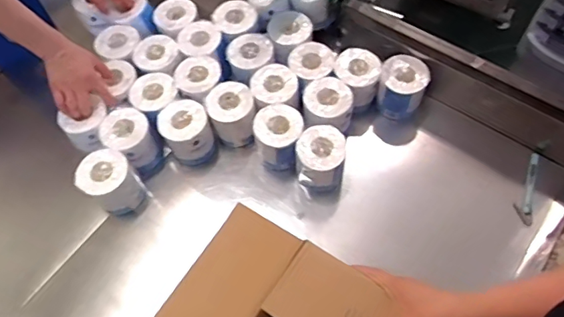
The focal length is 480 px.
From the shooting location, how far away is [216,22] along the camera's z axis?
1.104m

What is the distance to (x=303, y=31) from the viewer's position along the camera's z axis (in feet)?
3.536

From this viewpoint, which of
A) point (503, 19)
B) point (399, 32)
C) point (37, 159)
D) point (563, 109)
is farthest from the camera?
point (503, 19)

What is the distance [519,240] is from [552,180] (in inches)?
5.89

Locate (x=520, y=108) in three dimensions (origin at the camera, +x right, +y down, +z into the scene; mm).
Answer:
(484, -101, 956)

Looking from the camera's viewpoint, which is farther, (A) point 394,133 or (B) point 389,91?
(A) point 394,133

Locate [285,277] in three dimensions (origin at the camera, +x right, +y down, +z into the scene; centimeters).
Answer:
(0.4, 14.6, 58.4)

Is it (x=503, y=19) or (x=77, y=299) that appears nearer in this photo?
(x=77, y=299)

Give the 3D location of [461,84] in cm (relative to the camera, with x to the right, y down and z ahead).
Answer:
(38.0, -15.6, 100.3)

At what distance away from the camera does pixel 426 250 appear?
1.021m

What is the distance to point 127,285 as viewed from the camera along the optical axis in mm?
981

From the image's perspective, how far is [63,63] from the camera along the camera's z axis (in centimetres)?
96.3

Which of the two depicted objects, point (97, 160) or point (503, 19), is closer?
point (97, 160)

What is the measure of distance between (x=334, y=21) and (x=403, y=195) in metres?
0.461

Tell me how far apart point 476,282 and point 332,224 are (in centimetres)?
32.9

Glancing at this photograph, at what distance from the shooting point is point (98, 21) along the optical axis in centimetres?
115.9

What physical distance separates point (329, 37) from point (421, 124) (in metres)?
0.332

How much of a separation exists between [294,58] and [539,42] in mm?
708

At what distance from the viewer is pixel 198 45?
1.075 metres

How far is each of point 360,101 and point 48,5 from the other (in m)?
1.105

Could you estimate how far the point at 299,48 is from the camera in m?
1.058

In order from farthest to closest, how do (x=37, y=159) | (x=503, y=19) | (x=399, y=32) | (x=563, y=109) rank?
(x=503, y=19) → (x=37, y=159) → (x=399, y=32) → (x=563, y=109)

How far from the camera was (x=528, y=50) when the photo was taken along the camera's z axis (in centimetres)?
131.9
